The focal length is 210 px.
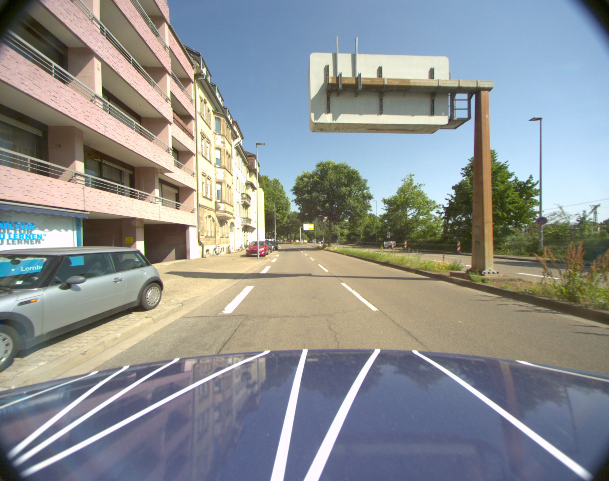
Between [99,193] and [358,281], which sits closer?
[358,281]

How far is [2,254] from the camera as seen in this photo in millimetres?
5909

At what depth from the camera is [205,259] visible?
57.3 feet

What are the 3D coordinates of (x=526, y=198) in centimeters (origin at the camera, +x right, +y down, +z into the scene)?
(2214, -443, 2144)

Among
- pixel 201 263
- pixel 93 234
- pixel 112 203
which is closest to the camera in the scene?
pixel 112 203

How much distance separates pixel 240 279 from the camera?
391 inches

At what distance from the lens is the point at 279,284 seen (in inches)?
328

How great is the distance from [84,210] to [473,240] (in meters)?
13.7

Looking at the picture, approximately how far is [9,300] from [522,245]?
85.0 ft

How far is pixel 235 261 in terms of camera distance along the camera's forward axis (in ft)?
54.9

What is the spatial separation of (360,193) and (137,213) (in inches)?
1150

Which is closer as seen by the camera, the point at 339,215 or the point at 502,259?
the point at 502,259

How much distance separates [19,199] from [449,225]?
34177 millimetres

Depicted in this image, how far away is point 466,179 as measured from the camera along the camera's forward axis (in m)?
22.7

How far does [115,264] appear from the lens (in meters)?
4.14

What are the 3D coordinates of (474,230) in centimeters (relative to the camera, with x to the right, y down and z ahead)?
(549, -40, 693)

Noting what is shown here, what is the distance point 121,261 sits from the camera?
434 cm

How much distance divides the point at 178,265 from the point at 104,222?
436 centimetres

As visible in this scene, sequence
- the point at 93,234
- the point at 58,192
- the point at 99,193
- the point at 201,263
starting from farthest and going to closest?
1. the point at 201,263
2. the point at 93,234
3. the point at 99,193
4. the point at 58,192

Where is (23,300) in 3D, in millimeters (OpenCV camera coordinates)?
(-3577, 723, 2709)

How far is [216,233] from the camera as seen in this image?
68.5 feet

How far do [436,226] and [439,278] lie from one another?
95.2ft

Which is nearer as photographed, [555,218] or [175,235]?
[175,235]
